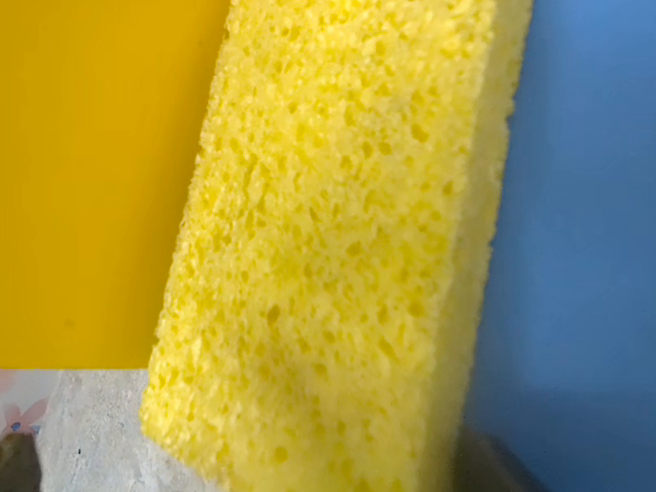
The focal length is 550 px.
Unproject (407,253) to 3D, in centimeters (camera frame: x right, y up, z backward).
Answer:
(1.3, -0.1, -10.1)

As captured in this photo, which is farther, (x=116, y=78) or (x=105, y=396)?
(x=105, y=396)

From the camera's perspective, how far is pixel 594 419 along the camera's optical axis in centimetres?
9.7

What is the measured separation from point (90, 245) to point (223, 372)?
0.151 feet

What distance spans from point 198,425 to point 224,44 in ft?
0.292

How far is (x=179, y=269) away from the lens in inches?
5.47

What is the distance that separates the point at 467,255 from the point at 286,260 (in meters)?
0.038

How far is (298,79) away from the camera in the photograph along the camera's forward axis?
0.404ft

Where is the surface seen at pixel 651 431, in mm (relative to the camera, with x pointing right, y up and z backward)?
(45, -24, -92)

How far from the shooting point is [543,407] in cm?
10.2

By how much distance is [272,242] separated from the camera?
0.400ft

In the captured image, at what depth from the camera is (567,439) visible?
0.099m

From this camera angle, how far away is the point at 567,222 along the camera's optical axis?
0.334 ft

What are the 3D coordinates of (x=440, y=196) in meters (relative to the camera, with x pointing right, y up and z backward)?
(0.018, 0.009, -0.098)

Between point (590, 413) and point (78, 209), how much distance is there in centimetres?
11.2

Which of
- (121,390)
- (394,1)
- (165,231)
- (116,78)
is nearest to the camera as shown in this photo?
(394,1)

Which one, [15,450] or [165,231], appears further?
[165,231]

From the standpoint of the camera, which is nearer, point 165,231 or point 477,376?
point 477,376

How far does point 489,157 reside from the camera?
0.100 metres

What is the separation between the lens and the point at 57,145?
0.122m

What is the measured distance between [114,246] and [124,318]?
0.020 meters

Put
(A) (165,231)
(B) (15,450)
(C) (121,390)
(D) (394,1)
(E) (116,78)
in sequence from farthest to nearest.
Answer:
(C) (121,390)
(A) (165,231)
(E) (116,78)
(D) (394,1)
(B) (15,450)
